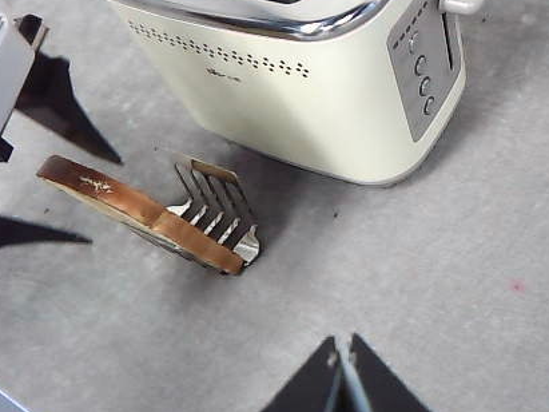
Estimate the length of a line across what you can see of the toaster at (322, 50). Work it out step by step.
Actual size ≈ 24.6 cm
Endpoints: (144, 50), (461, 50)
Apparent size = 461 − 144 = 317 px
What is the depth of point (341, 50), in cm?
36.0
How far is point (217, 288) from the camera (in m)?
0.497
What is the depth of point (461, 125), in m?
0.511
